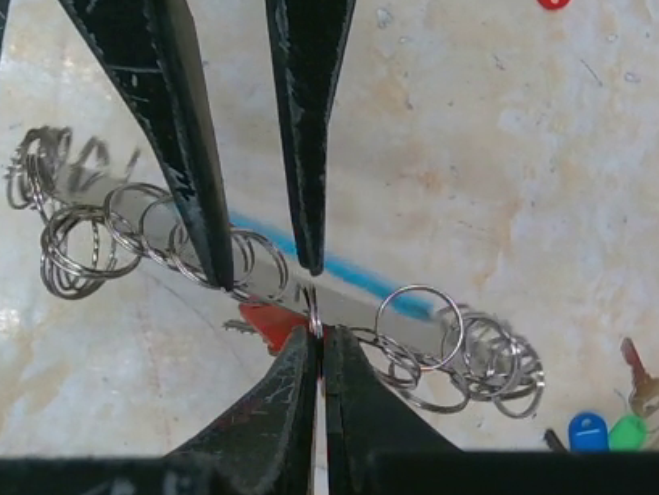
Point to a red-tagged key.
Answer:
(266, 329)

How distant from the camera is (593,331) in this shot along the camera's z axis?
0.359 metres

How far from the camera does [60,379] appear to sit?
0.980 ft

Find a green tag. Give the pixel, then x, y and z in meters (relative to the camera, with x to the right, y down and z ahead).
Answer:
(627, 429), at (0.178, 0.109, 0.370)

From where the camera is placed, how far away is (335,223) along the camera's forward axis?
1.042 feet

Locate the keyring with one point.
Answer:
(427, 329)

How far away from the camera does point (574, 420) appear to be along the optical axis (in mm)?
363

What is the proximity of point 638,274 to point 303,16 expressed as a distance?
0.322m

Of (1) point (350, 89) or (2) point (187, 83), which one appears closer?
(2) point (187, 83)

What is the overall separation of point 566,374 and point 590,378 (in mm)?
17

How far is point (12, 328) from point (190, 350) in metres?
0.081

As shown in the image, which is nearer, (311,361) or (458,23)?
(311,361)

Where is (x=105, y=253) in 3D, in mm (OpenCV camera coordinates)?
(-104, 3, 296)

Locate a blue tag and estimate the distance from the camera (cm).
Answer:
[587,431], 36.2 cm

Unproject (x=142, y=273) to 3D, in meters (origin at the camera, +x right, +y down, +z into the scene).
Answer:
(-0.088, 0.012, 0.301)

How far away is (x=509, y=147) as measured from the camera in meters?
0.332

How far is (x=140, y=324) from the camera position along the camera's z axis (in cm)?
30.3

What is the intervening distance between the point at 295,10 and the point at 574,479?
0.086 m

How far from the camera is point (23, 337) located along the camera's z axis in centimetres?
29.3

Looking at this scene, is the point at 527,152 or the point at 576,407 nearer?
the point at 527,152

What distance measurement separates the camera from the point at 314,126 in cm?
11.6
